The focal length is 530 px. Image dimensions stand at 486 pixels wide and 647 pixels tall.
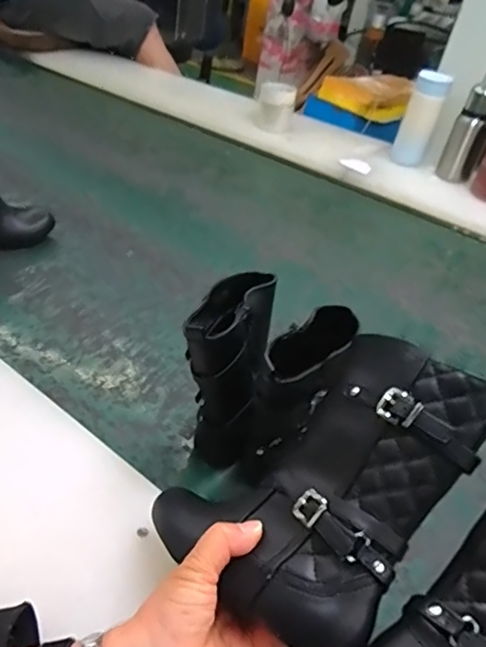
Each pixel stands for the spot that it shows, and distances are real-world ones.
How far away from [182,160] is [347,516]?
3.194 ft

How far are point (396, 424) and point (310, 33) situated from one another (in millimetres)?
1562

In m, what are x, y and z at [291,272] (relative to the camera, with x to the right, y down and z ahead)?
(0.075, -0.082, 0.854)

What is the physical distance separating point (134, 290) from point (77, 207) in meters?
0.293

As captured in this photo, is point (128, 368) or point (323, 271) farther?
point (323, 271)

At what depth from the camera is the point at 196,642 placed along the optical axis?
29.8 cm

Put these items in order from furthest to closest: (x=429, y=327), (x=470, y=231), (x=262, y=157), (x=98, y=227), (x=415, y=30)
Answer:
(x=415, y=30) → (x=262, y=157) → (x=470, y=231) → (x=98, y=227) → (x=429, y=327)

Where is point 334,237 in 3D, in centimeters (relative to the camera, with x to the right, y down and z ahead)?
(16.2, -15.5, 97.3)

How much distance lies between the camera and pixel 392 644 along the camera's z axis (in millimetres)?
306

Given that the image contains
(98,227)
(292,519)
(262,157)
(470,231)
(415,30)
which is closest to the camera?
(292,519)

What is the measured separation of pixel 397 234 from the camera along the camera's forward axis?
1.046m

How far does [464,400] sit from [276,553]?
0.146 meters

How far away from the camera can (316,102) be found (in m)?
1.435

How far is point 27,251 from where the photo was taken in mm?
833

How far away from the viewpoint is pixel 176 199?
1004 mm

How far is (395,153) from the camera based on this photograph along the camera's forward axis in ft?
3.995

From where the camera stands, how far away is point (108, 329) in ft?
2.325

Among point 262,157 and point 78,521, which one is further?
point 262,157

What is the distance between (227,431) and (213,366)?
94mm

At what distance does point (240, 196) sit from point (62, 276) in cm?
40.6

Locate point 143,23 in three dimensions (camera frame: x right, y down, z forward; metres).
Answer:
(-0.319, -0.956, 1.659)

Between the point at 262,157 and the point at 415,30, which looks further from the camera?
the point at 415,30

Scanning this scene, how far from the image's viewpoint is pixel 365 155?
127.4 centimetres
